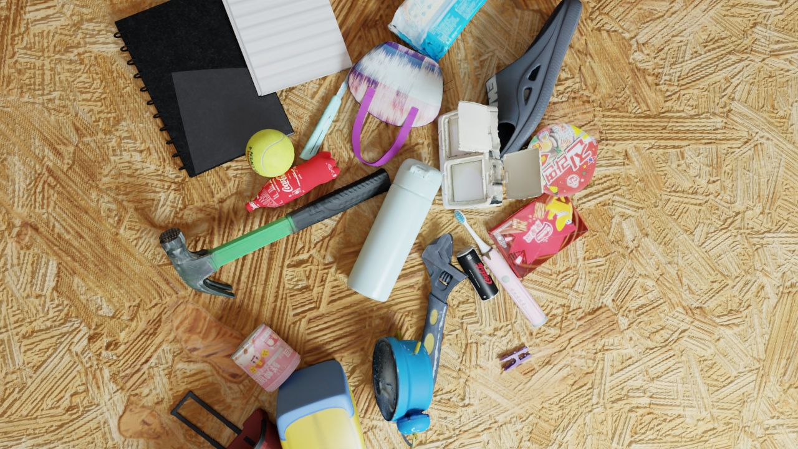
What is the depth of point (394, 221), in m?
0.792
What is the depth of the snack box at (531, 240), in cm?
88.2
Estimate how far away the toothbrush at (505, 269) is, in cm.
87.4
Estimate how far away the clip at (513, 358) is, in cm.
89.3
